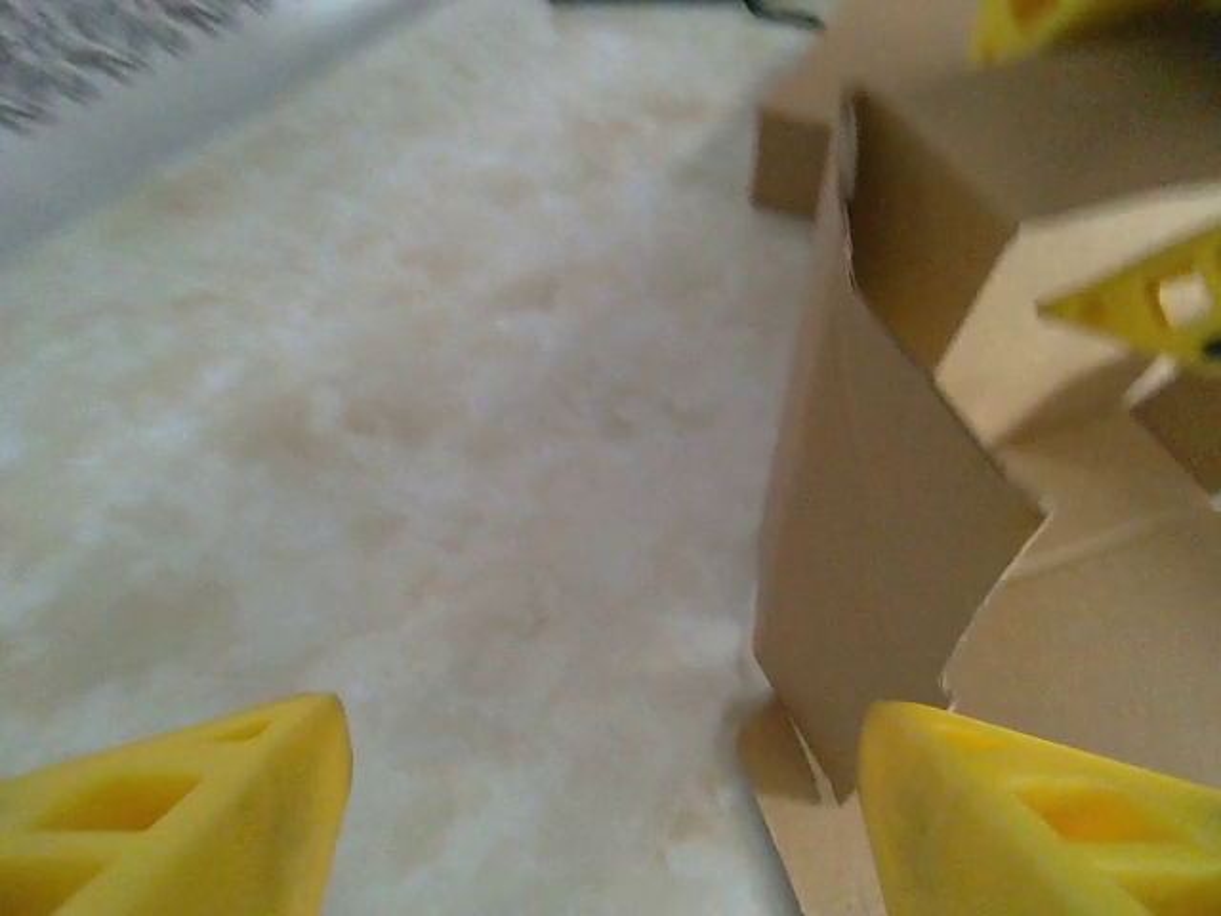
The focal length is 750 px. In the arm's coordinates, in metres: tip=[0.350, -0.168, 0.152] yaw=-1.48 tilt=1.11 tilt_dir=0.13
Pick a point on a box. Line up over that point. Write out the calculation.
Box: pixel (994, 529)
Going straight down, the gripper lands at: (638, 899)
Gap right in the image: about 0.052 m
Gap up in the image: about 0.024 m
Image right, in the arm's axes = (cos(yaw), sin(yaw)) = (cos(-1.48), sin(-1.48)) = (0.091, -0.996)
Image up, in the arm's axes = (-sin(yaw), cos(yaw)) = (0.996, 0.091)
Move = gap right * image right + gap up * image up = 0.052 * (0.091, -0.996) + 0.024 * (0.996, 0.091) = (0.029, -0.050) m
Goal = tip + move = (0.350, -0.168) + (0.029, -0.050) = (0.379, -0.218) m
Distance to move = sqrt(0.029^2 + (-0.050)^2) = 0.058 m
Lined up already (within 0.02 m)? 0.058 >= 0.02, so no
